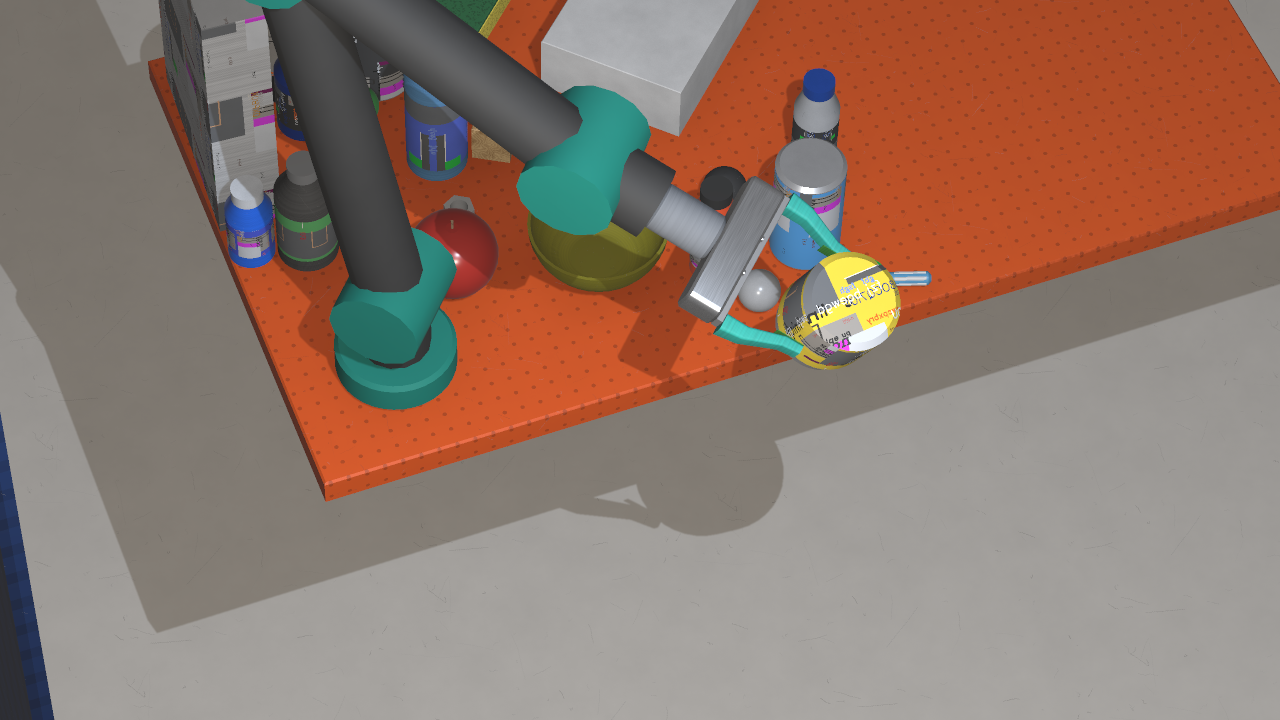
Tell me how far into the scene the jar seen at (839,310) sits, measured from the camera. Report lengths in m. Just the number.

3.48

How far is the bottle seen at (302,217) from me, looking through this camera (m)? Just the number.

3.83

What is the depth value of point (615,264) (m)? Just the number.

3.90

In this image, which is closer: point (432,511) or point (606,79)?

point (606,79)

Work out how far the can seen at (819,187) is from the camera's viewpoint. Report lengths in m. Just the number.

3.81

From where the camera is, is point (575,264) the more distant one compared to point (1025,677)? Answer yes or no.

no

What's the depth of point (790,180) in this frame (m)? Just the number.

3.81

So how far away from us is point (675,236) in this picture (m)? Just the number.

3.50

